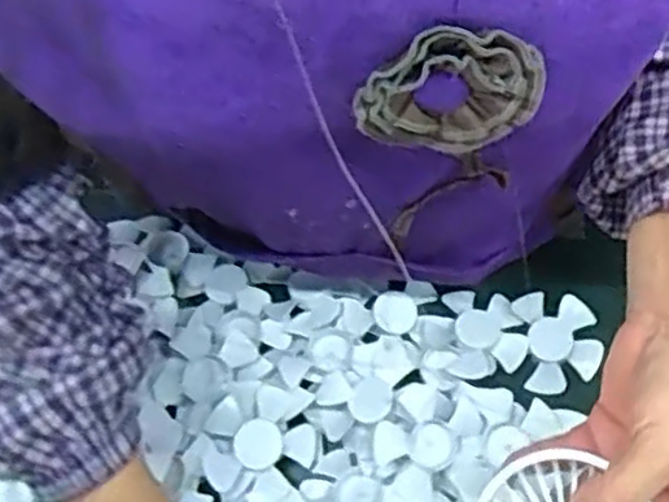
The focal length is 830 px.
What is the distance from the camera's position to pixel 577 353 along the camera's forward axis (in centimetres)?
58.5

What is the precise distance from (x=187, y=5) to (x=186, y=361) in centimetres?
35.5

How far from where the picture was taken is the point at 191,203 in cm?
45.0

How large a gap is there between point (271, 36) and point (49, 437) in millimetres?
233

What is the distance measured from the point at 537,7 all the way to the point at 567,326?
0.338 metres

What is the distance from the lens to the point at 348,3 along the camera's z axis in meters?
0.288

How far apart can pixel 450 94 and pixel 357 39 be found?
0.047 metres

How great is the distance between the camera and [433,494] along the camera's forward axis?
0.553 m

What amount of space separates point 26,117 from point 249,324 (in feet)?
0.824

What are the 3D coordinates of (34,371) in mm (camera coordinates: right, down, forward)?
(-138, 54, 414)

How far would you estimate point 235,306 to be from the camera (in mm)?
625

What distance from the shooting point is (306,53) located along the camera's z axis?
1.004 ft

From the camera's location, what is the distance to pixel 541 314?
0.597 metres

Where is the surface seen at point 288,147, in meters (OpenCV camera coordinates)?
(-0.019, -0.047, 0.366)

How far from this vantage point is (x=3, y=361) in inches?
16.58

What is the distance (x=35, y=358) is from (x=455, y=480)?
274 mm

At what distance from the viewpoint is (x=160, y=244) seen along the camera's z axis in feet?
2.170

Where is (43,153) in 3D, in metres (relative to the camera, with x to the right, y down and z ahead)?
(-0.147, -0.052, 0.441)
